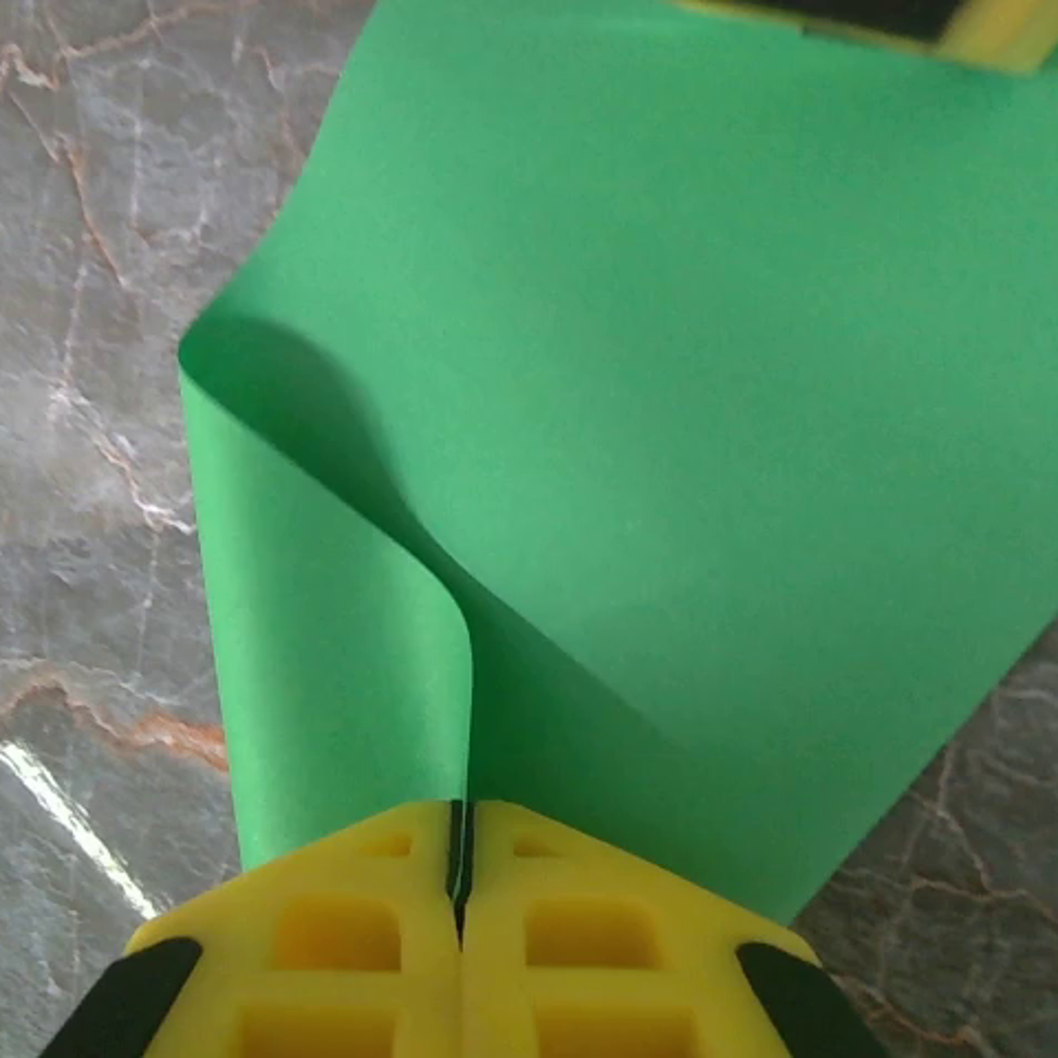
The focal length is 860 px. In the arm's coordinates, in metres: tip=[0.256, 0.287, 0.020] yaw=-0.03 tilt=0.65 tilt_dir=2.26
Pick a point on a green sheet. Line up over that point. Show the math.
Green sheet: pixel (673, 391)
Going straight down, the gripper lands at: (481, 839)
Offset right in the picture ~ 0.023 m
Offset up in the picture ~ 0.048 m
Picture right, in the arm's axes = (cos(yaw), sin(yaw)) = (cos(-0.03), sin(-0.03)) = (1.000, -0.030)
Picture up, in the arm's axes = (-sin(yaw), cos(yaw)) = (0.030, 1.000)
Move = offset right * picture right + offset up * picture up = 0.023 * (1.000, -0.030) + 0.048 * (0.030, 1.000) = (0.024, 0.047) m
New position = tip + move = (0.256, 0.287) + (0.024, 0.047) = (0.280, 0.334) m
Distance to move = sqrt(0.024**2 + 0.047**2) = 0.053 m
Lined up before the move (within 0.02 m)? 0.053 >= 0.02, so no
